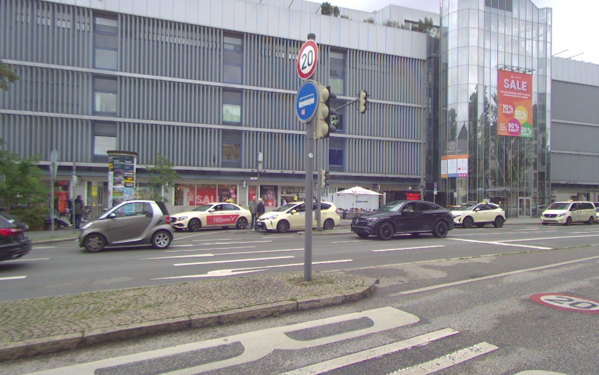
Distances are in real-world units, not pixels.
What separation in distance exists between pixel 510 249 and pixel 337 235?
6.81 metres

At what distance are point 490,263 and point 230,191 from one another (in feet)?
110

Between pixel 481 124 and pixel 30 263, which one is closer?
pixel 30 263

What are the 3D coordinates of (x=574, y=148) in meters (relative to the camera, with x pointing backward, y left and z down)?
(-50.31, -38.05, -5.25)

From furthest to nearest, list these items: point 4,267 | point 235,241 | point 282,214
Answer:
point 282,214 → point 235,241 → point 4,267

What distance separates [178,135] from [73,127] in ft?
28.5

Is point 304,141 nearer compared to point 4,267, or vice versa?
point 304,141

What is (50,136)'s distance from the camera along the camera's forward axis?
3247cm

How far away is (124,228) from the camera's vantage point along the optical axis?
37.5 feet

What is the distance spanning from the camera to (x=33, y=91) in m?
32.2

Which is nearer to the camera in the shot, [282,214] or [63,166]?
[282,214]

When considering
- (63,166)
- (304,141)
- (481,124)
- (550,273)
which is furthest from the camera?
(481,124)

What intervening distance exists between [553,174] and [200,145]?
151 ft

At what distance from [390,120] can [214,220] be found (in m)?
28.0

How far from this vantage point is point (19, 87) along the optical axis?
32.0m

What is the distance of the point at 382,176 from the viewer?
42.1 meters

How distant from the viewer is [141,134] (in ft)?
114

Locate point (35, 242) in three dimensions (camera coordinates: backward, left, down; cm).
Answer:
(-804, 569, 114)

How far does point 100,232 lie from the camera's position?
1118cm

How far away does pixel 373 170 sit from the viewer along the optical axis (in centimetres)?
4101

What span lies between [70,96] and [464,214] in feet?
110

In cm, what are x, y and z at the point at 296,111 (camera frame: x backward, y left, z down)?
(-608, 6, -119)

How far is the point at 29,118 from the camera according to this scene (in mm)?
31959
